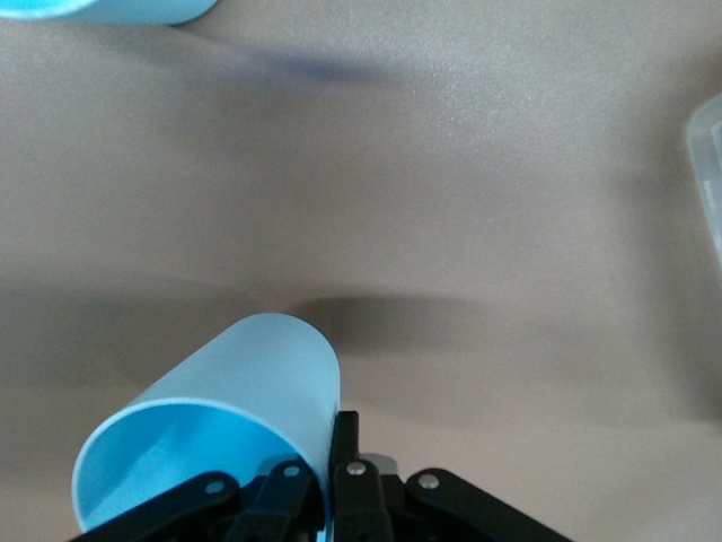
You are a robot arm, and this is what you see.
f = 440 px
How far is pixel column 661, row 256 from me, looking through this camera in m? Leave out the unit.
0.201

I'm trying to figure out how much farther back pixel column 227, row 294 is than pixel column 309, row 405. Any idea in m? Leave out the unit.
0.077

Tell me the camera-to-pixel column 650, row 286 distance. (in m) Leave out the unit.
0.207

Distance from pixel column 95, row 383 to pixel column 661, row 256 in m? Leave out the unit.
0.289

